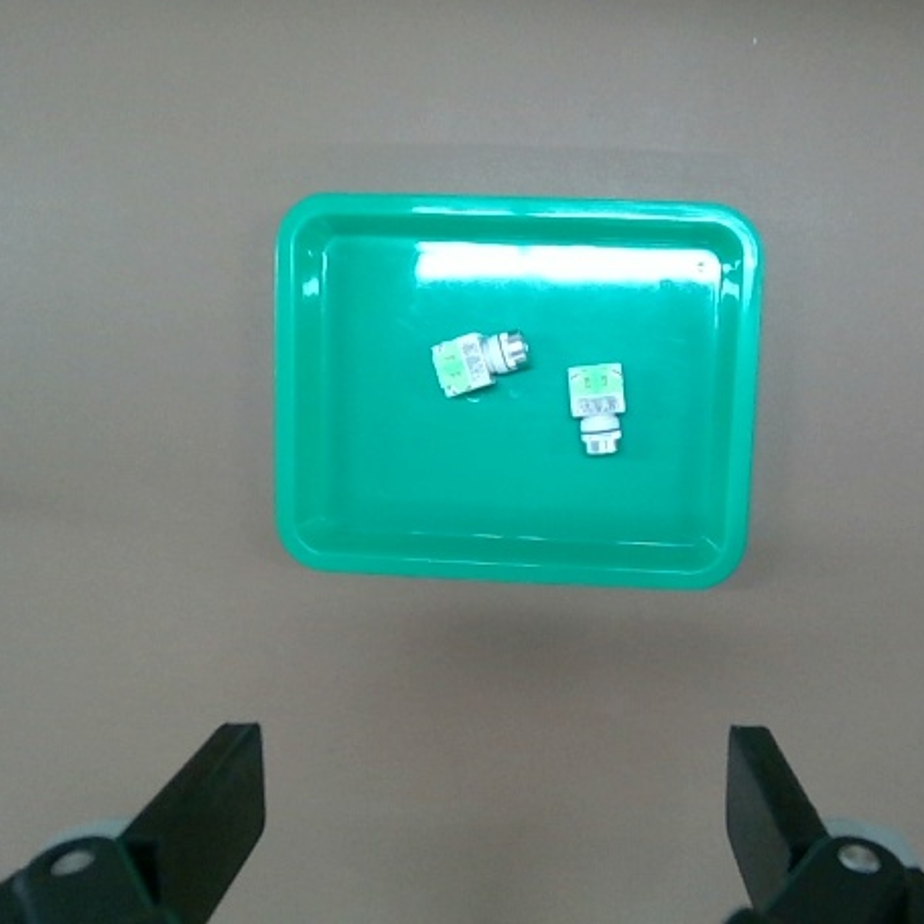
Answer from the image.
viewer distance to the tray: 585 mm.
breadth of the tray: 333 mm.
